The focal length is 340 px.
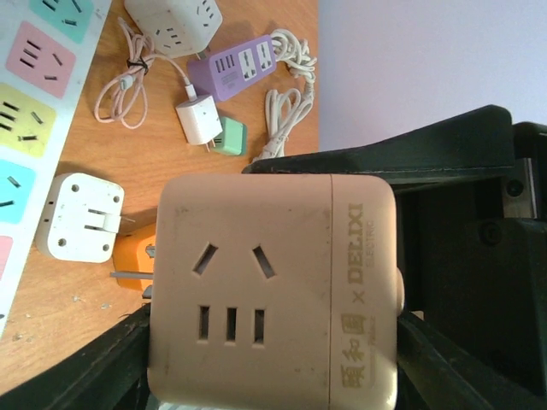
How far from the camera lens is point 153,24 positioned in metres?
0.28

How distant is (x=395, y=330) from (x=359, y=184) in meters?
0.03

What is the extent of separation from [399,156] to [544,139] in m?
0.05

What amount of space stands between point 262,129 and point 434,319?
42.3 cm

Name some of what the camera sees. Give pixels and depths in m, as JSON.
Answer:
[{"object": "cube", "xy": [273, 282], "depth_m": 0.075}]

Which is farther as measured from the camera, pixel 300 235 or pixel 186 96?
pixel 186 96

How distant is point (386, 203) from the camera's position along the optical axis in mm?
76

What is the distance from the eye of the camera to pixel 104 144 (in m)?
0.28

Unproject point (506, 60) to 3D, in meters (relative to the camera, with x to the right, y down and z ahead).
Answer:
(0.438, -0.264, 0.615)

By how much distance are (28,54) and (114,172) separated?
109 millimetres

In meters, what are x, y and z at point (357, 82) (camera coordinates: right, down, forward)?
(0.192, -0.265, 0.735)

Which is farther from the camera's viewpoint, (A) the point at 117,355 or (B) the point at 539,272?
(B) the point at 539,272

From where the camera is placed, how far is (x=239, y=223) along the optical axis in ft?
0.26

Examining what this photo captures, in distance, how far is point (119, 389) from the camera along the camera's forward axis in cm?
6.5

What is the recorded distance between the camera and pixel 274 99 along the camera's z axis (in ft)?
1.67

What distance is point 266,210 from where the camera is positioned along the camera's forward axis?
7.8cm

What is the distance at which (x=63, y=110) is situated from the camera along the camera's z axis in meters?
0.22

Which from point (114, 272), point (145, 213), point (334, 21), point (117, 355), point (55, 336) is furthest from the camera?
point (334, 21)
